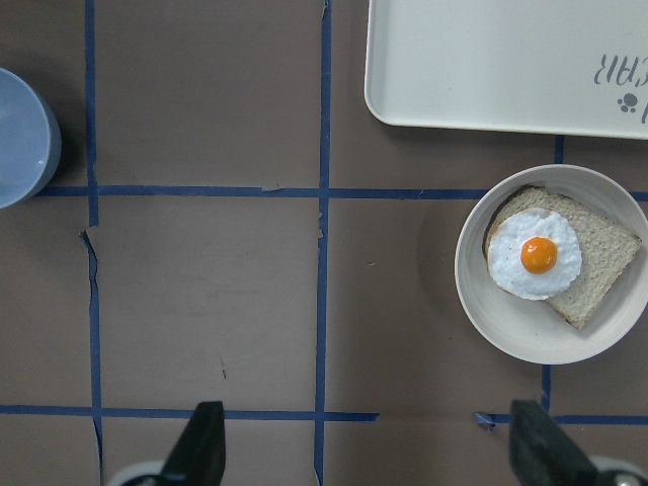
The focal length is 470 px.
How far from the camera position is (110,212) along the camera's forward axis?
49.0 centimetres

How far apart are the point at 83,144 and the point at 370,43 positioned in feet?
1.021

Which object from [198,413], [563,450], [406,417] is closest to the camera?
[563,450]

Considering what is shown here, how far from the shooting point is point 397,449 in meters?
0.506

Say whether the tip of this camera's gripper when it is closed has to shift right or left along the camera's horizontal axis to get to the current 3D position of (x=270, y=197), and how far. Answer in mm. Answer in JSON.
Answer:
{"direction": "left", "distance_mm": 70}

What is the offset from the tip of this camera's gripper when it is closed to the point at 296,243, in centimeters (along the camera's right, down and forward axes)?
(-4.4, -5.9, 33.1)

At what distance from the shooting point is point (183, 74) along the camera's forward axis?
480 millimetres

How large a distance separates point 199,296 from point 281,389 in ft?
0.434

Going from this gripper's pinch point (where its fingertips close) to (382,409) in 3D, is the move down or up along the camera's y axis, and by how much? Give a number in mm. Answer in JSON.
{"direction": "down", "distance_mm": 119}

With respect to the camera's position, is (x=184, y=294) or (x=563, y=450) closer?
(x=563, y=450)

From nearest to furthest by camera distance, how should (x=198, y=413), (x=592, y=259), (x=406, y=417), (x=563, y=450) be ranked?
(x=563, y=450) → (x=198, y=413) → (x=592, y=259) → (x=406, y=417)

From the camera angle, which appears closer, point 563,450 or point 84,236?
point 563,450

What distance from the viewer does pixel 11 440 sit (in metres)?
0.509

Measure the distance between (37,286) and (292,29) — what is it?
0.377 metres

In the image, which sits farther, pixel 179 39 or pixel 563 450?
pixel 179 39

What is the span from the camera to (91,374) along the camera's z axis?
503 mm

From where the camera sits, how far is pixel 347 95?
0.480m

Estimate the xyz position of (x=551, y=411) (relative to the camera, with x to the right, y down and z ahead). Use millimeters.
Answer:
(240, 178, 501)

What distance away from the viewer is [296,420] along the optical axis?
1.656 feet

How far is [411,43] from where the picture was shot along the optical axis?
47.4 centimetres

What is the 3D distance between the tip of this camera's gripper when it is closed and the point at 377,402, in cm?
36.2

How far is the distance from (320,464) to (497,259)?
287 mm

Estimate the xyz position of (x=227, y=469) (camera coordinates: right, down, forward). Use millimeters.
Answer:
(-108, 244, 509)

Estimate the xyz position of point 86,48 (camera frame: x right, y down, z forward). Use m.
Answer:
(-0.246, -0.201, 0.479)

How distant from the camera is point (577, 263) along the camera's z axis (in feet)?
1.512

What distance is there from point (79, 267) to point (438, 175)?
0.389 metres

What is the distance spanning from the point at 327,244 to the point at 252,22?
0.780 ft
